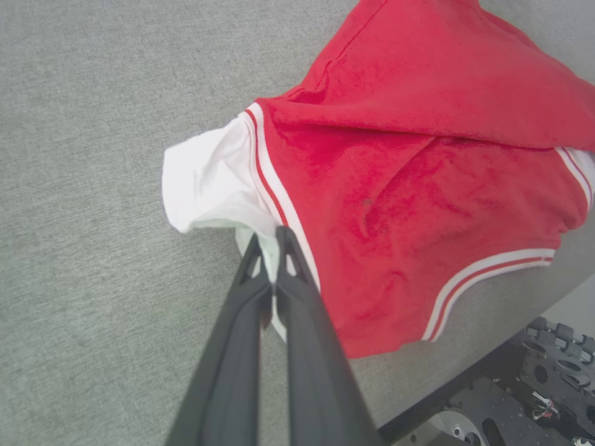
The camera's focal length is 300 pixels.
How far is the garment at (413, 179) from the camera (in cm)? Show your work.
Physical size ≈ 21.3 cm
Opposite edges: (318, 57), (489, 277)
Size in pixels = √((489 - 318)² + (277 - 57)²) = 279 px
Depth = focal length · physical size / size in pixels = 300 · 21.3 / 279 = 22.9 cm
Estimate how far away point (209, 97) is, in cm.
21.2
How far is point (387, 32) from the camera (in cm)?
25.6
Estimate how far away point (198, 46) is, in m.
0.225
